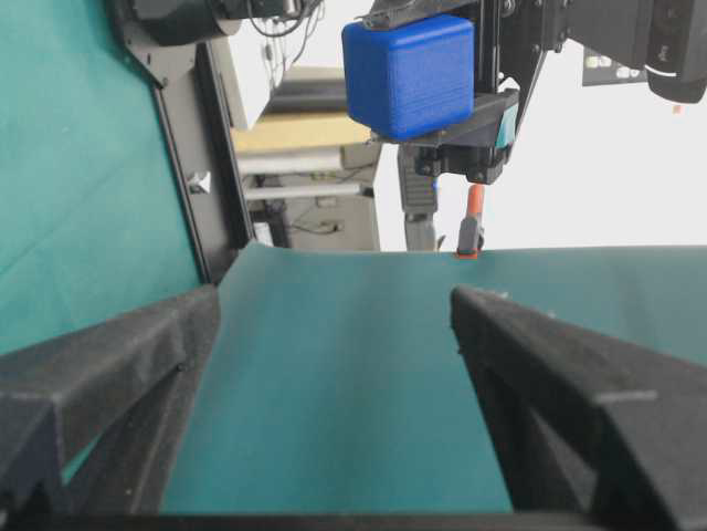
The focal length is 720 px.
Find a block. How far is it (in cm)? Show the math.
Position in the image: (410, 73)
Opposite edges: (346, 84), (474, 73)
Size in the image = √((474 − 346)² + (84 − 73)²) = 128 px
Real size ≈ 5.1 cm
Depth = focal length × real size ÷ size in the image = 720 × 5.1 ÷ 128 = 28.7 cm
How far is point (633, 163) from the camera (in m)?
2.350
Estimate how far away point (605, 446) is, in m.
0.086
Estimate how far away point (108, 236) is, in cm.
59.4
